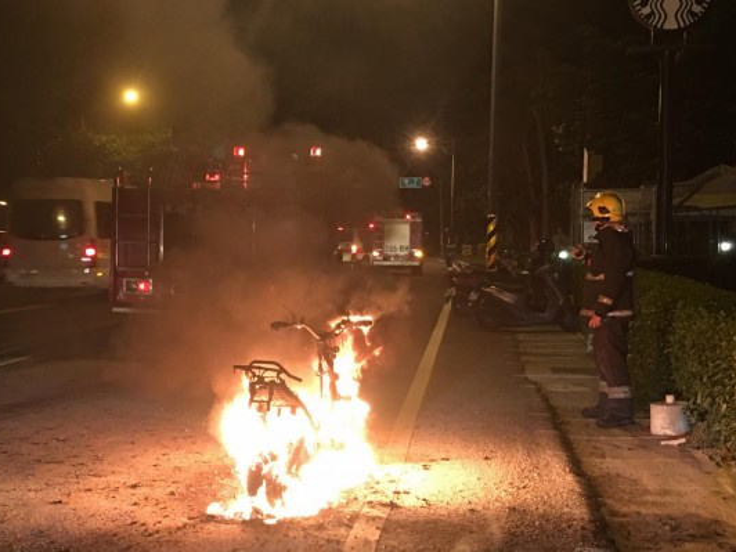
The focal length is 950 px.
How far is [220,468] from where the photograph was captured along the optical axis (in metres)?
6.27

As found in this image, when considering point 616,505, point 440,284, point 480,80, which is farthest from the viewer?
point 480,80

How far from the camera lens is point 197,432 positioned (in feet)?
24.3

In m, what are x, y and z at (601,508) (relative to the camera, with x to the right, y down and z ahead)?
(1.35, 1.34, 5.49)

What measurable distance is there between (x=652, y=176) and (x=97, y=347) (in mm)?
17564

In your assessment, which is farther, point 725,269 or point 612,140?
point 612,140

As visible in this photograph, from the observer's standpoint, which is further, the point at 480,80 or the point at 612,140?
the point at 480,80

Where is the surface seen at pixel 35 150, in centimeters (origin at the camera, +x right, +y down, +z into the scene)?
(-1004, -380, 2848)

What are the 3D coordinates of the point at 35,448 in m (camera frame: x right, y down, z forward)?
(-2.42, 1.26, 6.86)

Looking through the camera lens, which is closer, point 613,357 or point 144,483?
point 144,483

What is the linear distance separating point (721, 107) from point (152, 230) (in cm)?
1565

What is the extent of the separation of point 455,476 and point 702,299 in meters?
2.83

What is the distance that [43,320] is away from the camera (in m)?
16.0

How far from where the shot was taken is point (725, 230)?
1026 inches

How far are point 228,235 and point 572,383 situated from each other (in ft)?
16.7

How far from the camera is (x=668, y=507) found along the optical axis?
547 centimetres

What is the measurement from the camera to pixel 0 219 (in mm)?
30815

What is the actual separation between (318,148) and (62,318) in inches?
244

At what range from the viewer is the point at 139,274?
1342cm

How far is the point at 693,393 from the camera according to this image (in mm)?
6695

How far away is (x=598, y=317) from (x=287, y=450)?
3226 millimetres

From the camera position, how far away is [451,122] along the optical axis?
49742 millimetres

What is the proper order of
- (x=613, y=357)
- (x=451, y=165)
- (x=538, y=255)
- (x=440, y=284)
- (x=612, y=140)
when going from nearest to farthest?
(x=613, y=357) → (x=538, y=255) → (x=612, y=140) → (x=440, y=284) → (x=451, y=165)
